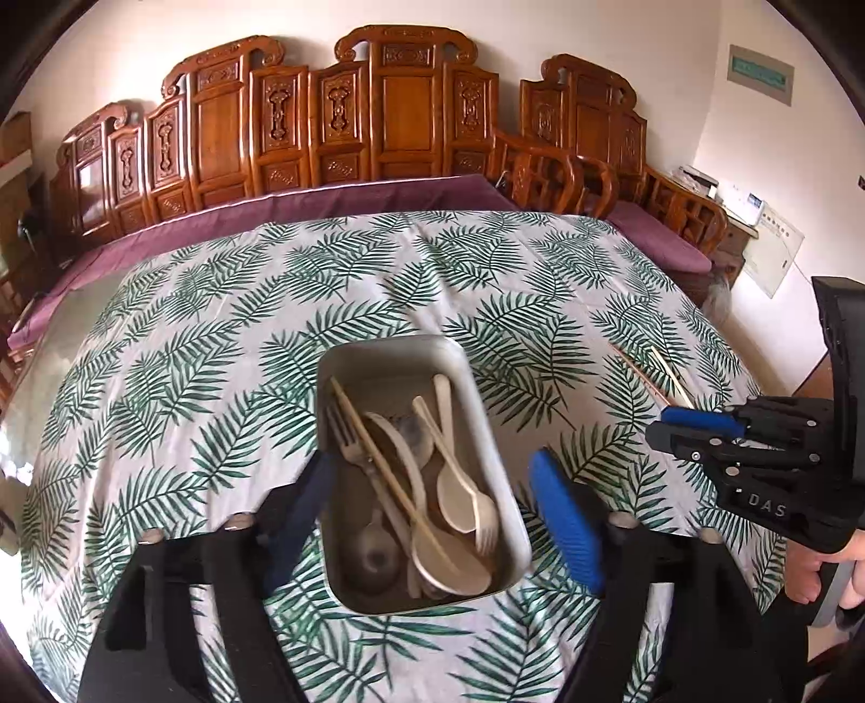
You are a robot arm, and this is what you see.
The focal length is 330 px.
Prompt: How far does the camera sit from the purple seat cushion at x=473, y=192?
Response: 987 mm

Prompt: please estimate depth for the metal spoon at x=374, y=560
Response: 206 mm

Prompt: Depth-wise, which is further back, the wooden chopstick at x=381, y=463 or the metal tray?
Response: The metal tray

